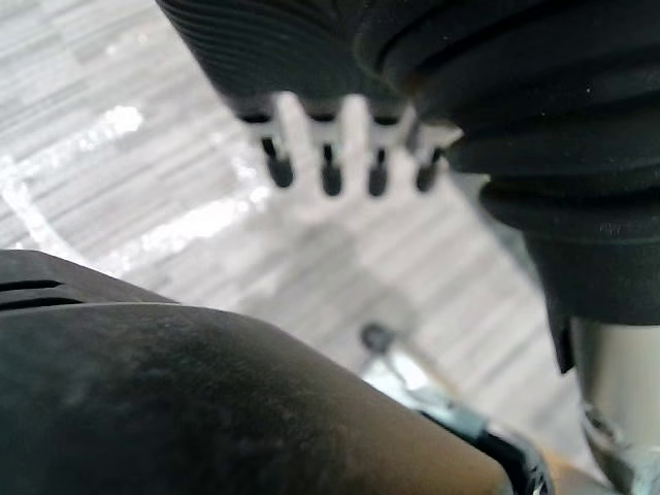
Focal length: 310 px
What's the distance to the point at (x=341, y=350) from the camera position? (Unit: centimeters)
56.4 cm
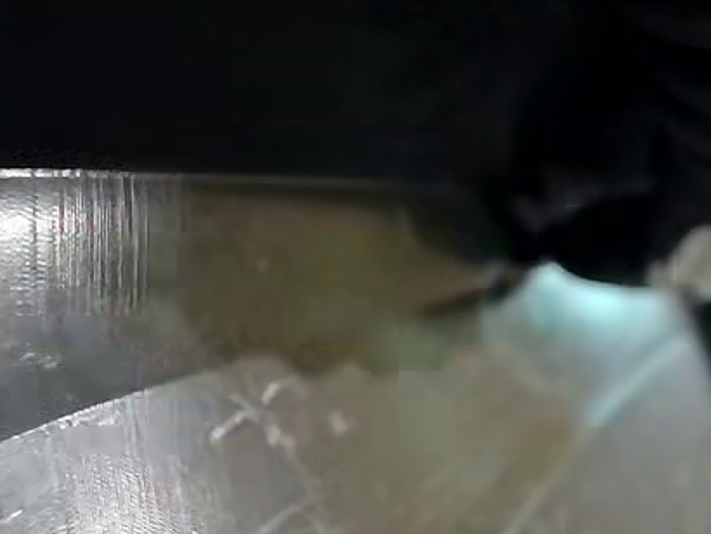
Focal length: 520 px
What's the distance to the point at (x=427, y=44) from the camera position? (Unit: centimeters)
7.4 cm
